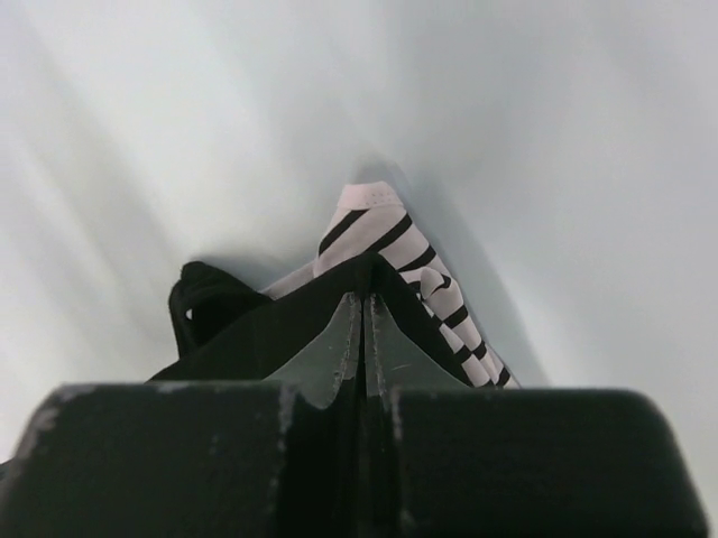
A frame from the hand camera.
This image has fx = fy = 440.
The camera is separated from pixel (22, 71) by 303 millimetres.
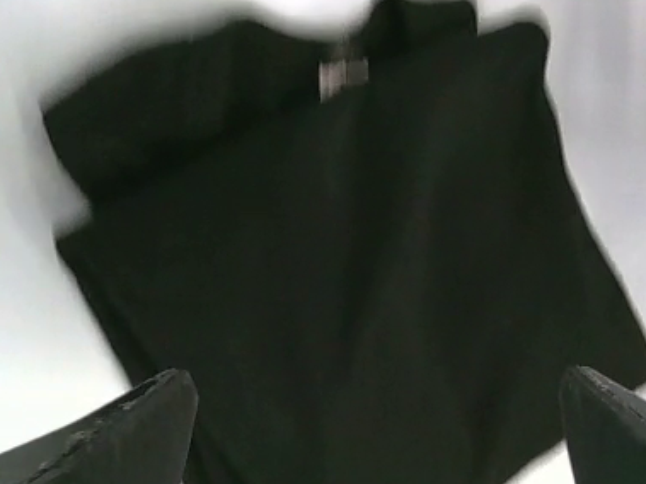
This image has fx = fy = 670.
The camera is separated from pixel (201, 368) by 223 millimetres.
